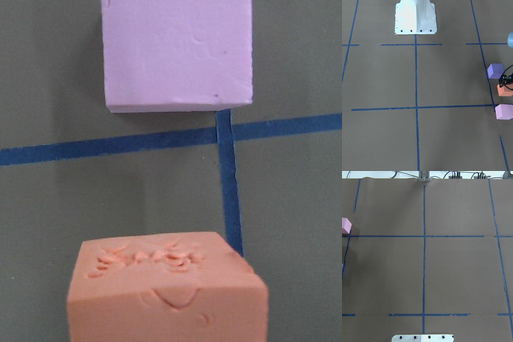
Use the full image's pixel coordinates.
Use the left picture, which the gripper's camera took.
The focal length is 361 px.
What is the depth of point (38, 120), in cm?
20.6
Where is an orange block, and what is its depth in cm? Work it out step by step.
Pixel: (167, 289)
Edge pixels: (70, 286), (265, 286)
Apparent size = 265 - 70 = 195 px
True size: about 6.2 cm
Distance = focal length * true size / apparent size = 361 * 6.2 / 195 = 11.5 cm
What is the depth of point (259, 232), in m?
0.217
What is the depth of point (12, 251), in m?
0.211
